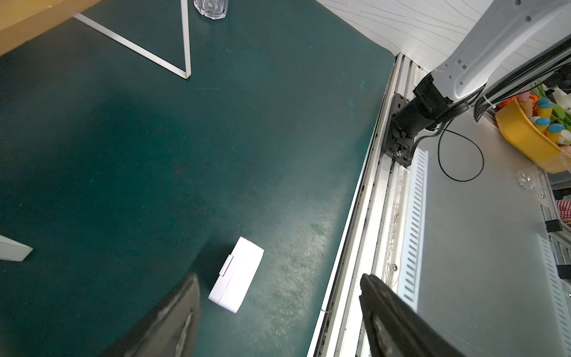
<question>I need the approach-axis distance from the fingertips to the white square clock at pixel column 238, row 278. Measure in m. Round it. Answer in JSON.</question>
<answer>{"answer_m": 0.07}</answer>
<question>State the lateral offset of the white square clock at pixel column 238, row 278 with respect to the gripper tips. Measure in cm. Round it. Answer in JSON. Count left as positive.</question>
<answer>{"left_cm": 4}</answer>
